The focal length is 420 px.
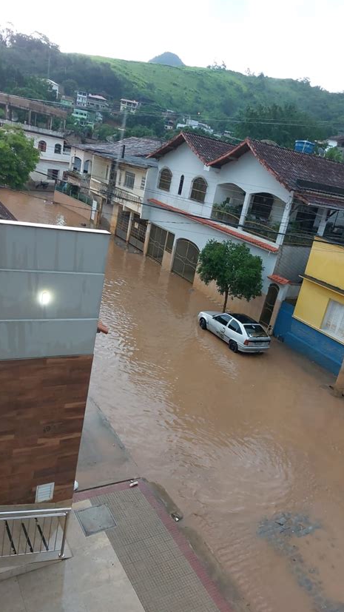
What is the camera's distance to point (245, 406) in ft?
39.2

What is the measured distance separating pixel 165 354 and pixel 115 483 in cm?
617

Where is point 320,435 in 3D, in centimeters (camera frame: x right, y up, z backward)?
(397, -346, -1123)

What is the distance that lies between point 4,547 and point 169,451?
445 centimetres

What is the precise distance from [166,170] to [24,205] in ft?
48.2

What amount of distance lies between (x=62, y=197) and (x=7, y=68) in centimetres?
4595

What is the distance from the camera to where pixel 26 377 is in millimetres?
5196

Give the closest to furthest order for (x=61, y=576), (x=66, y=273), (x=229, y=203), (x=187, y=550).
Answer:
(x=66, y=273) < (x=61, y=576) < (x=187, y=550) < (x=229, y=203)

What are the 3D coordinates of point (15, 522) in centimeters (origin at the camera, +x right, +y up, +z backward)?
(-218, -302, -585)

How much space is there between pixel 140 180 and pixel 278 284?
12.7 m

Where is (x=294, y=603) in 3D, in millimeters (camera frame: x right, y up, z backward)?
(1935, -4686, -6623)

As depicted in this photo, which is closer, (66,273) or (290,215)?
(66,273)

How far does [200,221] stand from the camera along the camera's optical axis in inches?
838

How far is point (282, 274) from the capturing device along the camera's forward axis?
17.5 m

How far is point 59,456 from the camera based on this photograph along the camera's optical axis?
5734mm

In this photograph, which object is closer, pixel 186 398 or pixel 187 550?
pixel 187 550

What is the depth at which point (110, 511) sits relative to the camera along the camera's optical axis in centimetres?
745

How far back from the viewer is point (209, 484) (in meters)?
8.75

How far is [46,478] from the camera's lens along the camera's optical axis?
18.8 feet

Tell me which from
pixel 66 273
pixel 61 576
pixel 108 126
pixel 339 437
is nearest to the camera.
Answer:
pixel 66 273

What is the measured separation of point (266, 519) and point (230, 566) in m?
1.42

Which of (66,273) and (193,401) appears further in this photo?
(193,401)

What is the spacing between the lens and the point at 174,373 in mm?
12973
